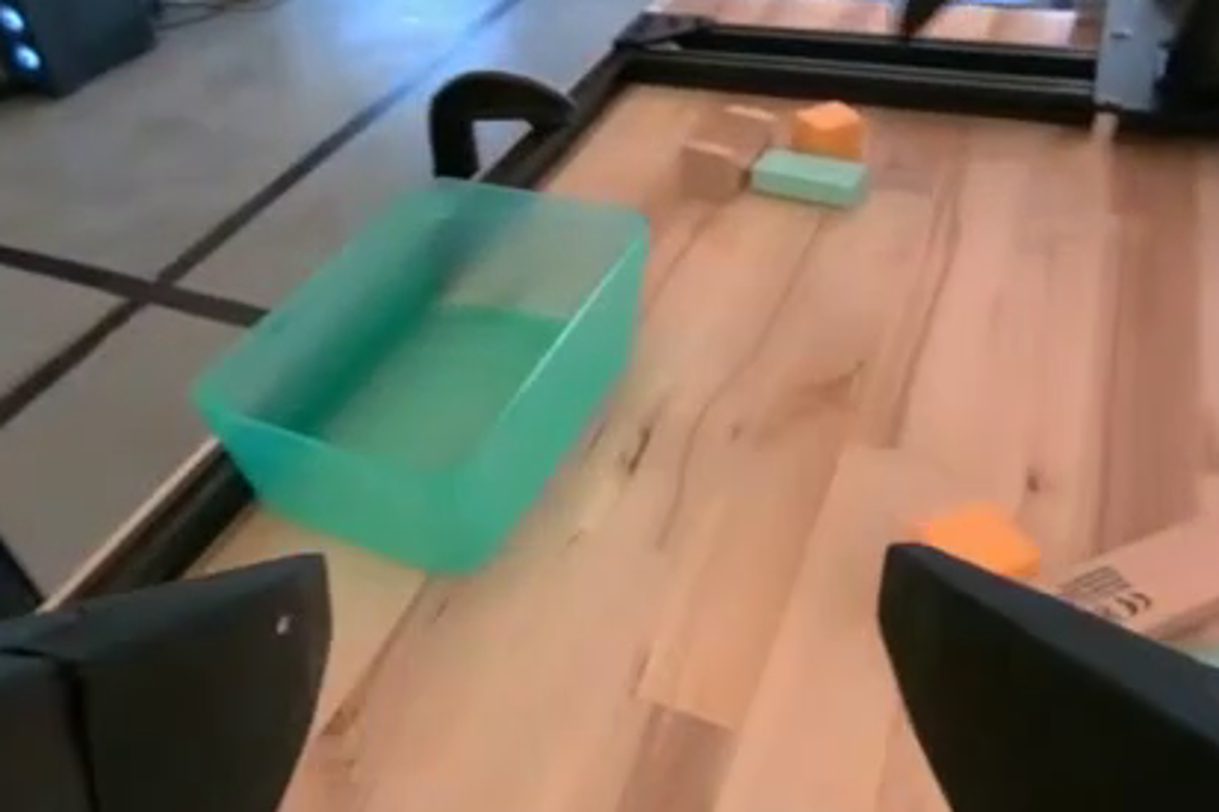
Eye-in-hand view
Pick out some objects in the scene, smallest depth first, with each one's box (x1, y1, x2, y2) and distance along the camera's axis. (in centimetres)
- green plastic bin: [195, 180, 646, 570]; 46.3 cm
- green block: [750, 151, 868, 207]; 54.7 cm
- wooden block: [682, 142, 750, 201]; 55.9 cm
- orange block: [791, 100, 865, 162]; 56.0 cm
- wooden block: [691, 106, 779, 165]; 57.8 cm
- black clamp: [428, 71, 576, 180]; 62.5 cm
- black clamp: [614, 12, 714, 47]; 71.9 cm

